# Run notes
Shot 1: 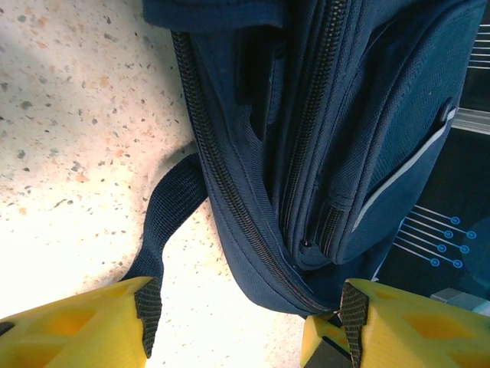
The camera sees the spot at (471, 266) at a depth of 649 mm.
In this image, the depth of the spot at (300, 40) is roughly 104 mm.
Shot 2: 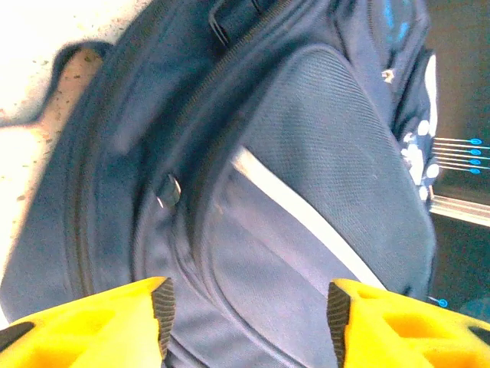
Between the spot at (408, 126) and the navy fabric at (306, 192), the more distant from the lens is the spot at (408, 126).
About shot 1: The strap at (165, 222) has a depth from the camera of 153 mm.
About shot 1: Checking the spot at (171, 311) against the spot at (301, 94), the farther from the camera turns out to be the spot at (171, 311).
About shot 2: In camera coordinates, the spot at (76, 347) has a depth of 57 mm.
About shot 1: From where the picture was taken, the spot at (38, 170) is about 115 mm away.
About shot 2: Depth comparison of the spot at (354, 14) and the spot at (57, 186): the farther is the spot at (354, 14).
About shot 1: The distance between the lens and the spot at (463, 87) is 682 mm.
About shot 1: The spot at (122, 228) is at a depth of 152 mm.
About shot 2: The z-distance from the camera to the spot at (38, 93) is 149 mm.
